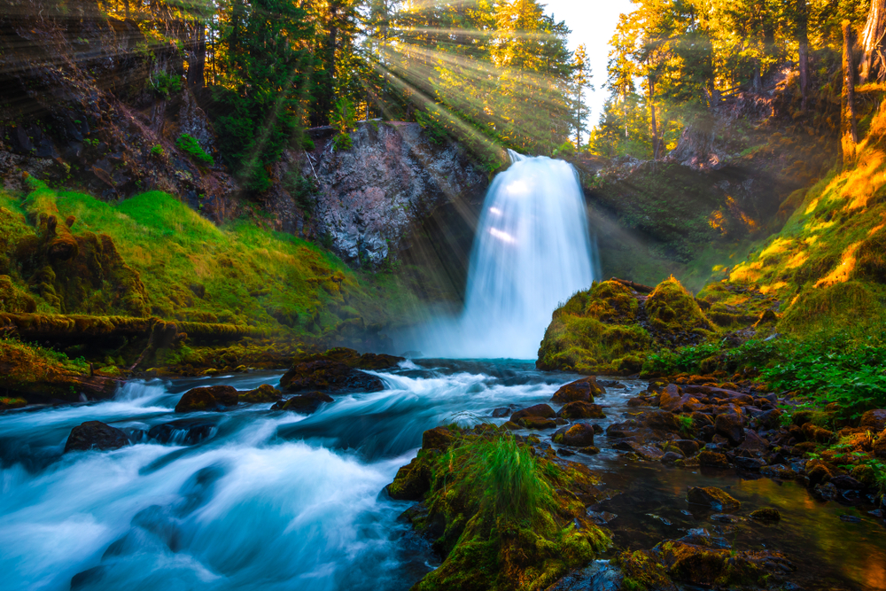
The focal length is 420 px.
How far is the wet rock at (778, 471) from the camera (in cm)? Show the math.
Opposite edges: (760, 468), (796, 473)
Physical size ≈ 33.1 cm
Apparent size = √((796 - 760)² + (473 - 468)²) = 36 px
Depth = focal length × physical size / apparent size = 420 × 33.1 / 36 = 386.2 cm
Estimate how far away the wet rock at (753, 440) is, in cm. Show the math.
Opposite edges: (744, 438), (768, 448)
Physical size ≈ 26.4 cm
Apparent size = √((768 - 744)² + (448 - 438)²) = 26 px
Depth = focal length × physical size / apparent size = 420 × 26.4 / 26 = 426.5 cm
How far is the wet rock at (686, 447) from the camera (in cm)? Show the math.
Opposite edges: (670, 444), (698, 444)
Physical size ≈ 29.1 cm
Apparent size = 698 - 670 = 28 px
Depth = focal length × physical size / apparent size = 420 × 29.1 / 28 = 436.5 cm
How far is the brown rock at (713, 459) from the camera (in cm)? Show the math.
Opposite edges: (697, 457), (727, 460)
Physical size ≈ 29.9 cm
Apparent size = √((727 - 697)² + (460 - 457)²) = 30 px
Depth = focal length × physical size / apparent size = 420 × 29.9 / 30 = 418.6 cm
